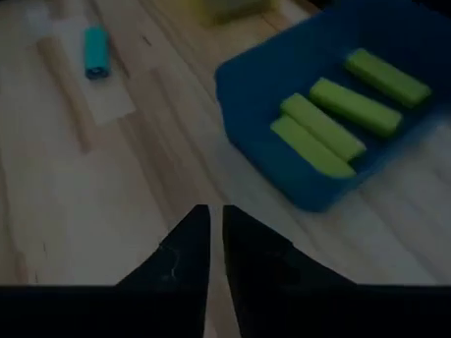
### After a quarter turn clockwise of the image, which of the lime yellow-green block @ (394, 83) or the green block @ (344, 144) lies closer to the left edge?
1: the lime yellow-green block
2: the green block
2

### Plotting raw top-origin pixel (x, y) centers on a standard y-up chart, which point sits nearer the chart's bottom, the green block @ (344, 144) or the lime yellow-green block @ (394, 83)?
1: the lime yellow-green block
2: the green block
1

